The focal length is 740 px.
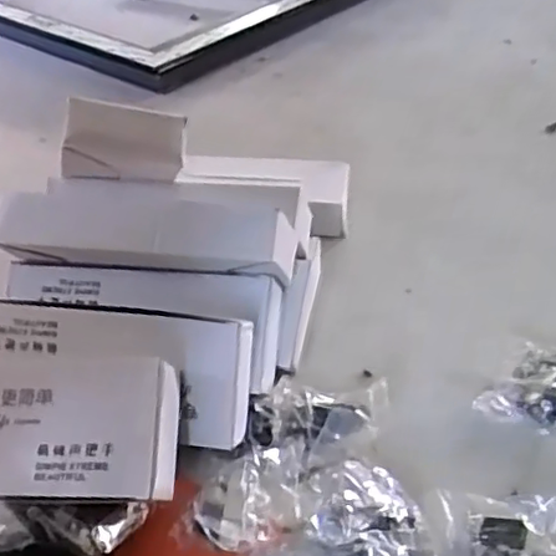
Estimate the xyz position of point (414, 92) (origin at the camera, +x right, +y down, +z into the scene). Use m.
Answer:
(0.239, -0.324, 1.309)

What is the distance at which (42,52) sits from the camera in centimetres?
122.0

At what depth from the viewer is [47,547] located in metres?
0.463

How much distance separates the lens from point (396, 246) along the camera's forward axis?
0.796m

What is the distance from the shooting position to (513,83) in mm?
1150

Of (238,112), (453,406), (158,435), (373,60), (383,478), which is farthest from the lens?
(373,60)

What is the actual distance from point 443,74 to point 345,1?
0.751 feet

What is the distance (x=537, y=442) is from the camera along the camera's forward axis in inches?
21.85

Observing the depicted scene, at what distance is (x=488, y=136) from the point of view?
1.006 m

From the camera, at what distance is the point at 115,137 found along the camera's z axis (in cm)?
54.1

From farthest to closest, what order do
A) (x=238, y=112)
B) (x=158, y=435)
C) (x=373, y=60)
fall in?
1. (x=373, y=60)
2. (x=238, y=112)
3. (x=158, y=435)

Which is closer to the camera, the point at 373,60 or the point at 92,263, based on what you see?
the point at 92,263

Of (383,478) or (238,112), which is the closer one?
(383,478)

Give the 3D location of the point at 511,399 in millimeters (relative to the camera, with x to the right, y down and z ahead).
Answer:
(183, 96, 585)

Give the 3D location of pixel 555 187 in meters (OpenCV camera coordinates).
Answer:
(0.322, -0.105, 0.870)

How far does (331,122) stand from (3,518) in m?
0.803

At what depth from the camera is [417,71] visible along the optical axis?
4.222 feet

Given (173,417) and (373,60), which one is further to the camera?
(373,60)

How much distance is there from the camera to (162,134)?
55.4 cm

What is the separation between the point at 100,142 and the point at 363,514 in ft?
1.052

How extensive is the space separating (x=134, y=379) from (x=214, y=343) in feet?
0.200

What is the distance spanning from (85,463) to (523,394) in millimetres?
336

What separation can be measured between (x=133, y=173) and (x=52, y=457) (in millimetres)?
235
